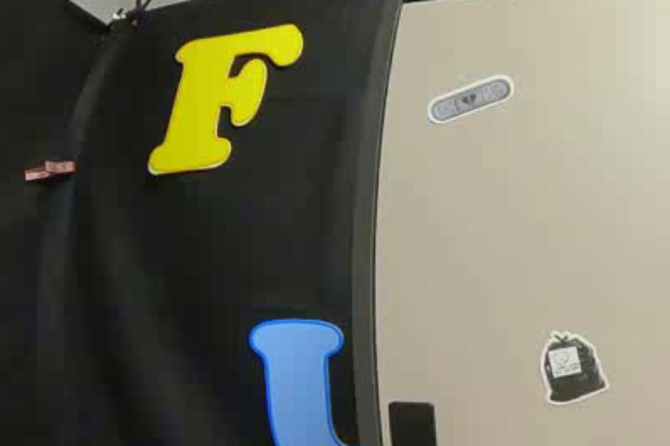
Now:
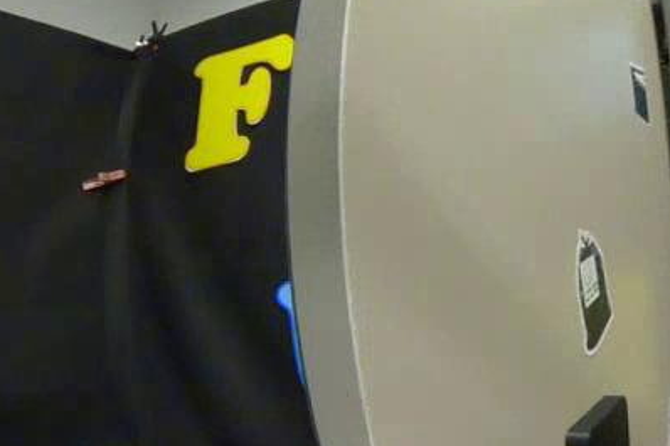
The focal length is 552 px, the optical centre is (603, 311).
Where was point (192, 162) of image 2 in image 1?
[158, 162]
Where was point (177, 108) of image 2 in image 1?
[148, 96]
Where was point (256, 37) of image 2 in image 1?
[254, 25]
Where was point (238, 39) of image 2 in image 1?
[232, 24]
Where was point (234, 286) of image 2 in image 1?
[191, 317]
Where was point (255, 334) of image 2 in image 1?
[215, 375]
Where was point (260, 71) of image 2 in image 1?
[255, 64]
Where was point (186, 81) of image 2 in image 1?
[163, 66]
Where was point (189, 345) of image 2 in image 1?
[138, 380]
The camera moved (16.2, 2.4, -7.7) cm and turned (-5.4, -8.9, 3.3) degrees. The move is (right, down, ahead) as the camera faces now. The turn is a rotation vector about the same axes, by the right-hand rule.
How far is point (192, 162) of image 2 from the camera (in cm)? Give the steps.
Match in image 1: (158, 162)
Lens distortion: too large to triangulate
Depth by eye: about 81.5 cm
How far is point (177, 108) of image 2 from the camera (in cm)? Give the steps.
Match in image 1: (148, 96)
Lens distortion: too large to triangulate
Depth by eye: about 79.7 cm
